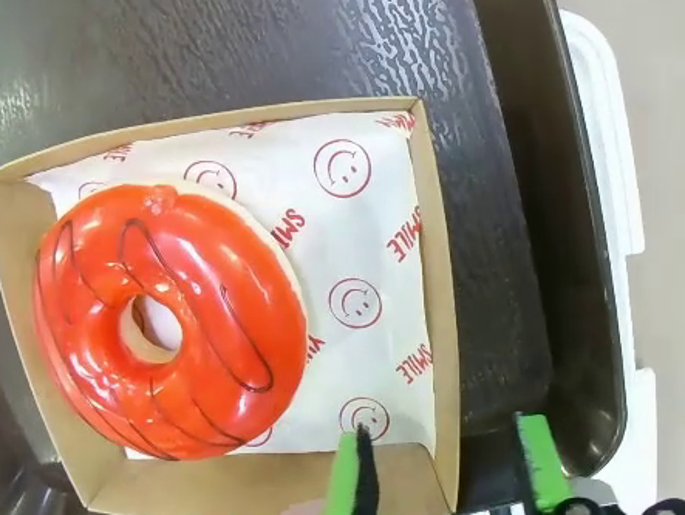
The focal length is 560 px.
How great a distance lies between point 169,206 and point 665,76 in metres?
0.366

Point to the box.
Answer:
[215, 489]

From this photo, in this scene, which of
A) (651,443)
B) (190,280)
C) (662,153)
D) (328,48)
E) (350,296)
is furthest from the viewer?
(651,443)

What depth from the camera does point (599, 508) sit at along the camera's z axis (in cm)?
9.3

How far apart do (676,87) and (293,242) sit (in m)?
0.343

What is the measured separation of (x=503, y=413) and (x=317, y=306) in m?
0.098

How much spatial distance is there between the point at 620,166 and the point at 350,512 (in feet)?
1.082

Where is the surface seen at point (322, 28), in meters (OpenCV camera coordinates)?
(-0.009, -0.083, 0.193)

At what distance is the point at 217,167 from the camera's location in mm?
160

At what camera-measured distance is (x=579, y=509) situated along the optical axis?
9.4cm

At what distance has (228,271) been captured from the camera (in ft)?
0.481

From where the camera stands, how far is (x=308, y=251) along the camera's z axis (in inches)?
6.36

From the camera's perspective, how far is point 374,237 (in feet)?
0.534

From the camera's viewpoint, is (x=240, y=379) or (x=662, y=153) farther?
(x=662, y=153)

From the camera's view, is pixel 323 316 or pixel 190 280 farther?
pixel 323 316

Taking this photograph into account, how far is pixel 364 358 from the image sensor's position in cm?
17.7

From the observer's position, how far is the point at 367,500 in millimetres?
121

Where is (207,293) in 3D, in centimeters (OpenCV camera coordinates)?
(-3.6, 0.9, 14.7)

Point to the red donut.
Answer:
(169,324)
